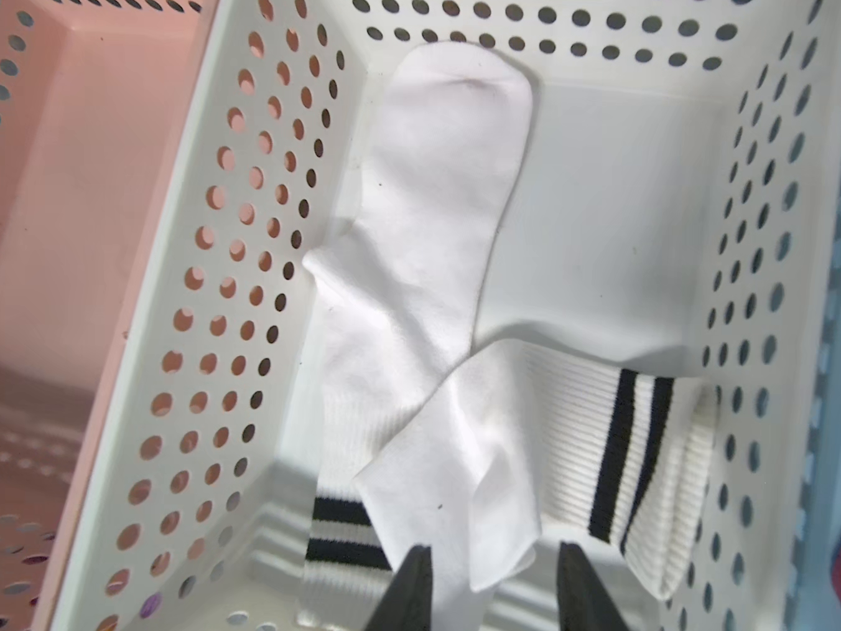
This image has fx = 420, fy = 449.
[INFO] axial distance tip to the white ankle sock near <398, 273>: 14.1 cm
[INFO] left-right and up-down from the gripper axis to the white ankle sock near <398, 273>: 4.4 cm to the left, then 1.6 cm up
